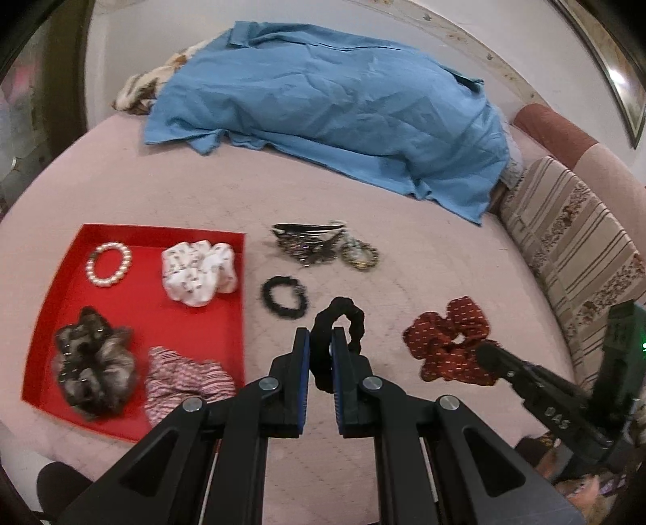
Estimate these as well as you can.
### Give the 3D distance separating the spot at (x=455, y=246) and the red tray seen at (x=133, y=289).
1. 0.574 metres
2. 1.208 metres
1. 0.574 metres

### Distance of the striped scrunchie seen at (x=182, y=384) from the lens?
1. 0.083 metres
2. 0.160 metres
2. 0.160 metres

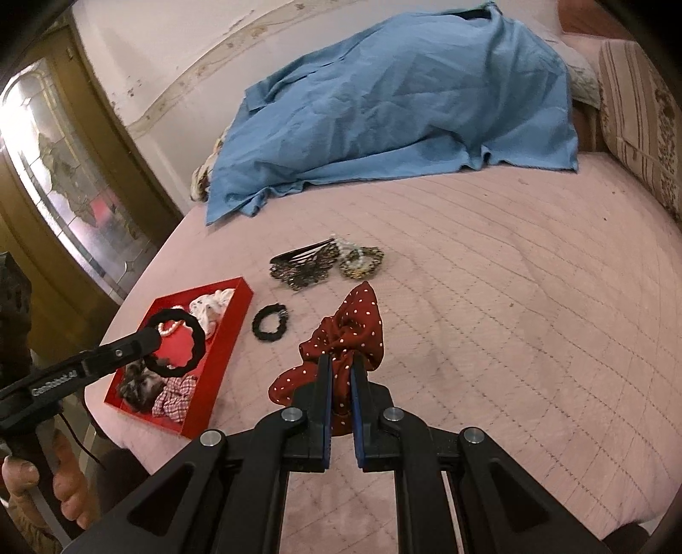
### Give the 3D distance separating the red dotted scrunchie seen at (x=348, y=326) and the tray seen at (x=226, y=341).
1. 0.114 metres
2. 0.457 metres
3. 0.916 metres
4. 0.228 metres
4. 0.228 metres

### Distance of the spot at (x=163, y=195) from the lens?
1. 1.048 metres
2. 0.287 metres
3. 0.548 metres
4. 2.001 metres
1. 1.048 metres

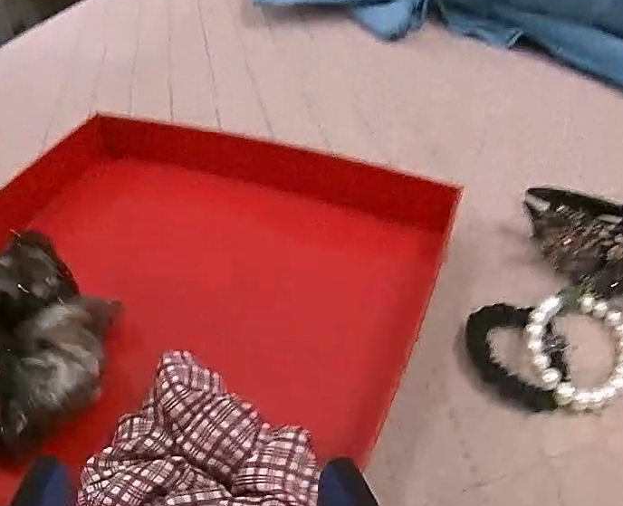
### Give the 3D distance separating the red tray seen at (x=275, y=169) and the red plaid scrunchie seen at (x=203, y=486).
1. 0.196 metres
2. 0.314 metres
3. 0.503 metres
1. 0.196 metres

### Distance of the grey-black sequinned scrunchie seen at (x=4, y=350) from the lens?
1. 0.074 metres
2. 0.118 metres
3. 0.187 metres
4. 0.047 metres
3. 0.187 metres

